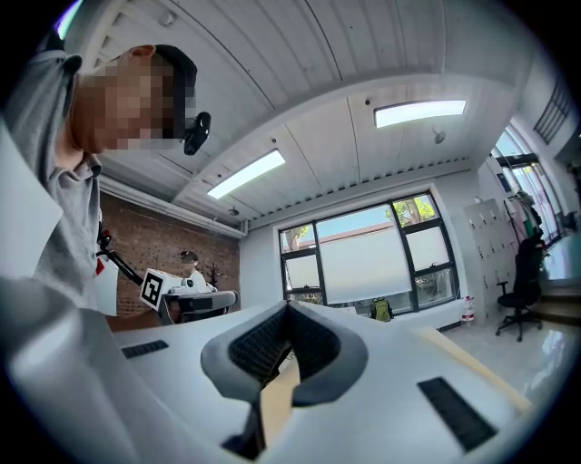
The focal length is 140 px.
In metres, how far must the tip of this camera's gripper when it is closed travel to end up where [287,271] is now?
3.173

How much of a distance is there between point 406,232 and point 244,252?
3694mm

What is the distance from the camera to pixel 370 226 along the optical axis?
2573 millimetres

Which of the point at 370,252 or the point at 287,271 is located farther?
the point at 287,271

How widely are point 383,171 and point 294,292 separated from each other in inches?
120.01

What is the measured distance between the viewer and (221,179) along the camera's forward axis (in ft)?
6.631

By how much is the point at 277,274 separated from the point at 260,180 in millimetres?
1974

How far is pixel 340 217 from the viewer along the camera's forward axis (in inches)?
114.56

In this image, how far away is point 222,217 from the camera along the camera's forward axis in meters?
3.167

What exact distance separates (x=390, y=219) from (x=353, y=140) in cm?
176.0

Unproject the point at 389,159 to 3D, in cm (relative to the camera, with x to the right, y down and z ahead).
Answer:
(167.7, -125.0, 180.2)

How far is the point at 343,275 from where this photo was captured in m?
2.590

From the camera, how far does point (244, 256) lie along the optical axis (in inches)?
136.14

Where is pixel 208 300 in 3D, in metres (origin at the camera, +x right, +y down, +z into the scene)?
(-0.137, 0.111, 0.203)

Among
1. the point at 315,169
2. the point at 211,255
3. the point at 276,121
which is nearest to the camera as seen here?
the point at 276,121

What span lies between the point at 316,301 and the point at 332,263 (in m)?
0.881

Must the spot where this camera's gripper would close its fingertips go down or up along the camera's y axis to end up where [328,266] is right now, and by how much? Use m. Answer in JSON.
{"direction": "down", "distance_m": 0.609}

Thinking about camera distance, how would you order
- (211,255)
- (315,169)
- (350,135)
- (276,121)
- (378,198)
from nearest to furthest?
1. (276,121)
2. (350,135)
3. (315,169)
4. (378,198)
5. (211,255)

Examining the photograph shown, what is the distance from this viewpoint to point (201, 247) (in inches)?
104.30

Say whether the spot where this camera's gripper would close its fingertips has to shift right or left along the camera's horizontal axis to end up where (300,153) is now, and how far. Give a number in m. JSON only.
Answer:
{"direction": "right", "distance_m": 0.180}

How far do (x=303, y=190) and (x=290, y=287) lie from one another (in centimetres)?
214.6

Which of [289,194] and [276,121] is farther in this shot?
[289,194]

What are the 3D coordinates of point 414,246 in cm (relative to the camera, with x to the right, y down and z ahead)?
(237.2, 21.8, 205.3)

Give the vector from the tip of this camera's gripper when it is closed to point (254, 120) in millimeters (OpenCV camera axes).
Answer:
(-365, -1328, 1126)

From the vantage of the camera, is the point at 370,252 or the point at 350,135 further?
the point at 370,252

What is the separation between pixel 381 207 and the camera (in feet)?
8.338

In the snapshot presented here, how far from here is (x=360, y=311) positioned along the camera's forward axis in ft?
7.443
